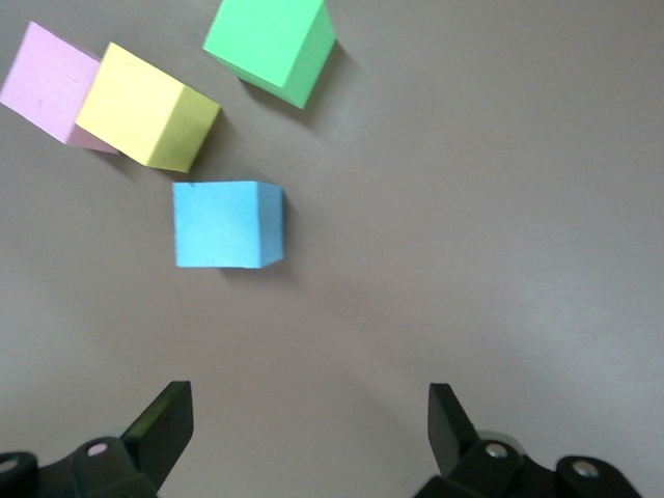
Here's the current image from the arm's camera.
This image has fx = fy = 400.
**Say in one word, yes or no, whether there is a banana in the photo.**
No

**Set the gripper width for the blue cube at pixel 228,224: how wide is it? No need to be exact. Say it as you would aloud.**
Six centimetres

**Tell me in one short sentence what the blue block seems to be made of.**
It seems to be made of foam.

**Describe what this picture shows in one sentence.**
Four colored blocks in pink, yellow, green and blue sit on a plain gray surface, with two black gripper fingers at the bottom edge.

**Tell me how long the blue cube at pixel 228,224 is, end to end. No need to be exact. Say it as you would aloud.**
Eight centimetres

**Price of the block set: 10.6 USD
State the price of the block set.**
10.6 USD

